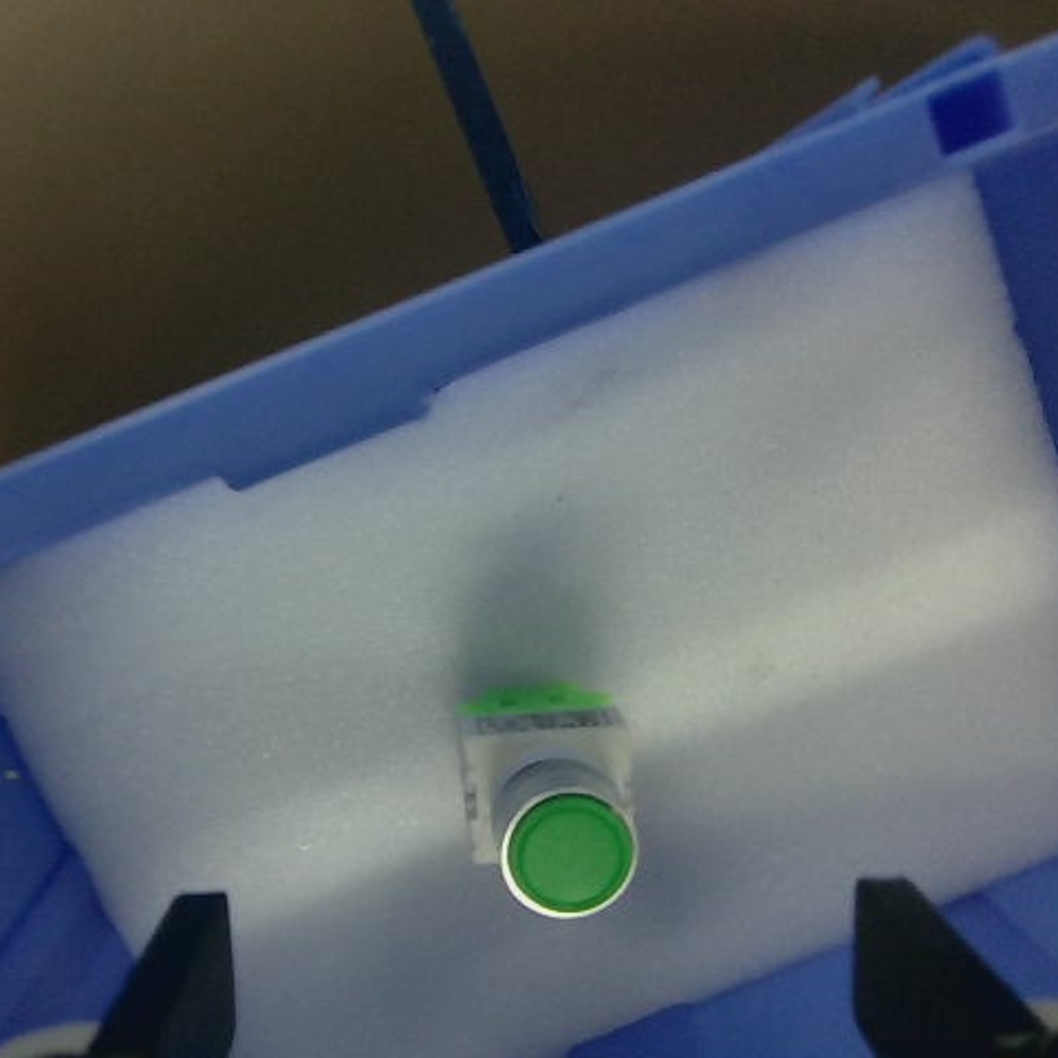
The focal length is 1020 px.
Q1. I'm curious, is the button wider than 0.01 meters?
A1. Yes.

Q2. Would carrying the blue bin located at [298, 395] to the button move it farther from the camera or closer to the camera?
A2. farther

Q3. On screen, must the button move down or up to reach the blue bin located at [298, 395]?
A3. up

